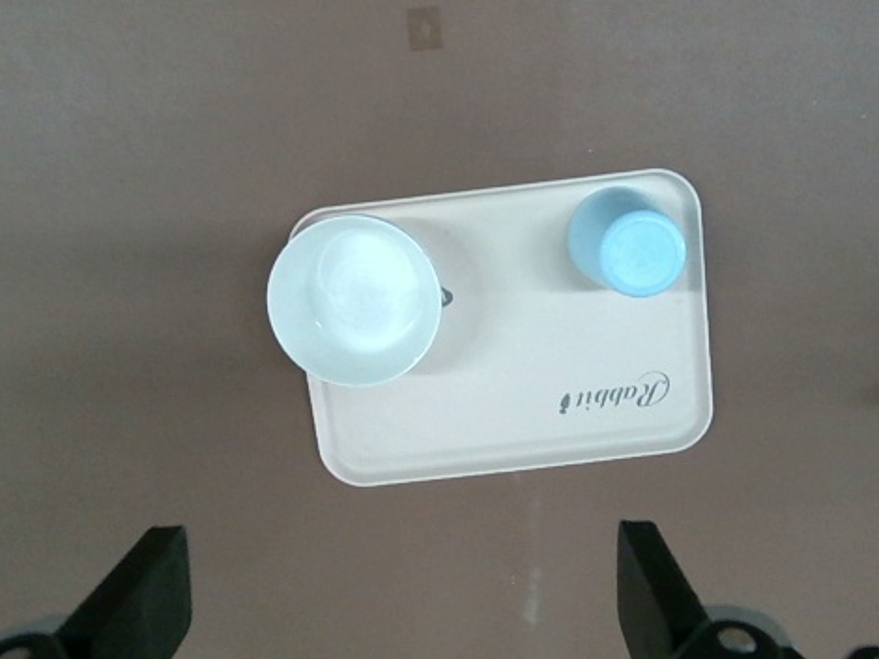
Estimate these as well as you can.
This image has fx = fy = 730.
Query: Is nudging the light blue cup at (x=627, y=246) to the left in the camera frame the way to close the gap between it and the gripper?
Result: yes
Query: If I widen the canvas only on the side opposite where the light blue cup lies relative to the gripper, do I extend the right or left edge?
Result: left
